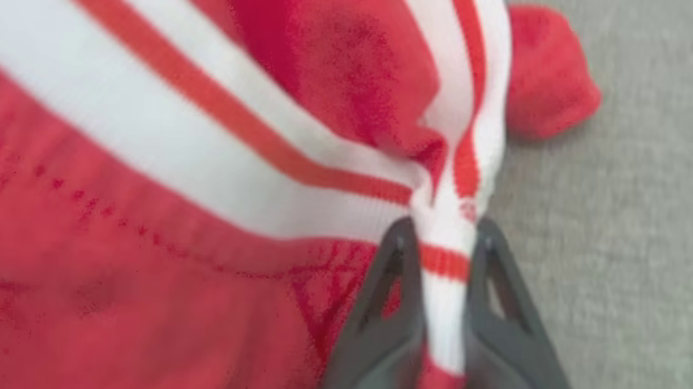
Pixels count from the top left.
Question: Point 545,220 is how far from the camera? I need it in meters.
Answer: Somewhere near 0.136 m.

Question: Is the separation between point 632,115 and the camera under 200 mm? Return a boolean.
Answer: true

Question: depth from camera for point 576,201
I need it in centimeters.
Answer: 13.7 cm, roughly.

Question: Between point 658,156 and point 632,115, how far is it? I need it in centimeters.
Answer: Just about 1.3 cm.

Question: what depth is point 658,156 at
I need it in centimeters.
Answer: The camera is 13.8 cm from point 658,156.

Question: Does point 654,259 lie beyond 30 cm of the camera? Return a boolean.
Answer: false

